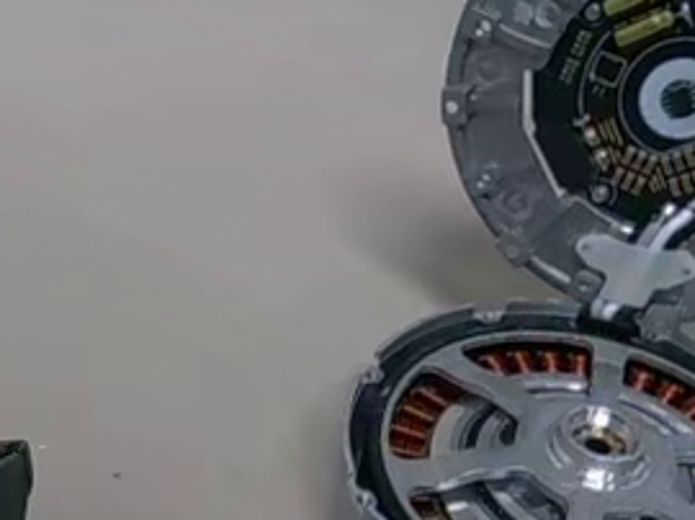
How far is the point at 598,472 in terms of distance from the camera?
16.9 centimetres

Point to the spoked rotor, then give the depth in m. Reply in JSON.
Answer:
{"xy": [595, 472], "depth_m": 0.169}

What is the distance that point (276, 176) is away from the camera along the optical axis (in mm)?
282

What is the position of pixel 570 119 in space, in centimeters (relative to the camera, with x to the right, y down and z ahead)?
(4.4, -2.7, 21.1)

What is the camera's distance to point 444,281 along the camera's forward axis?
0.817 ft

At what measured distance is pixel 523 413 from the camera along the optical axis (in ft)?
0.584

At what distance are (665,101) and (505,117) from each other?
3.0 cm

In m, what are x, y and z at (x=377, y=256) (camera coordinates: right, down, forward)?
(0.007, -0.001, 0.254)

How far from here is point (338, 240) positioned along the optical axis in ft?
0.847

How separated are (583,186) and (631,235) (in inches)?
0.54

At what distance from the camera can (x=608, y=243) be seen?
0.667 ft

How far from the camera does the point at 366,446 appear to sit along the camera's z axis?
6.70 inches

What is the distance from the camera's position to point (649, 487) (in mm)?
167

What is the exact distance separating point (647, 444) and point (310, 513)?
6.0cm

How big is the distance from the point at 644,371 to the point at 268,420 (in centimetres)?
7.2
